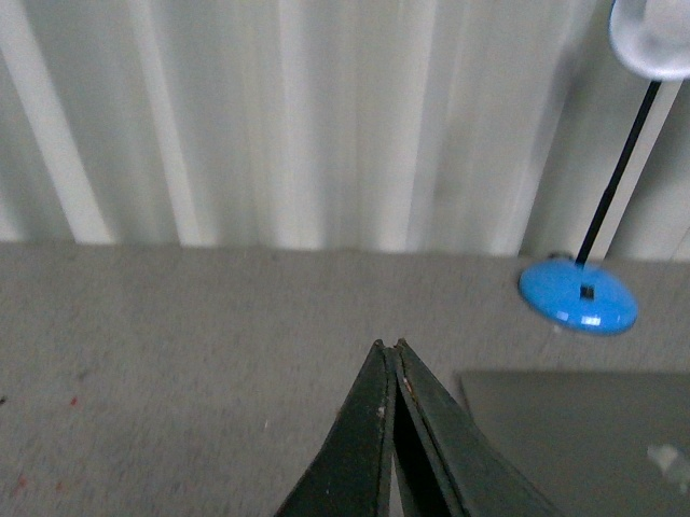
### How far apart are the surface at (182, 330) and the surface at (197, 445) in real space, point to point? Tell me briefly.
The distance from the surface at (182, 330) to the surface at (197, 445) is 6.0 inches.

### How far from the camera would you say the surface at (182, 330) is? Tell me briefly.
The distance between the lens and the surface at (182, 330) is 18.6 inches.

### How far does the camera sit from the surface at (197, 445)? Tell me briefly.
The surface at (197, 445) sits 14.0 inches from the camera.

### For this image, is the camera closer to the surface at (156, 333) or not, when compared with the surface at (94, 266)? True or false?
true

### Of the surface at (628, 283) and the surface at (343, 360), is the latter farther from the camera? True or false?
false

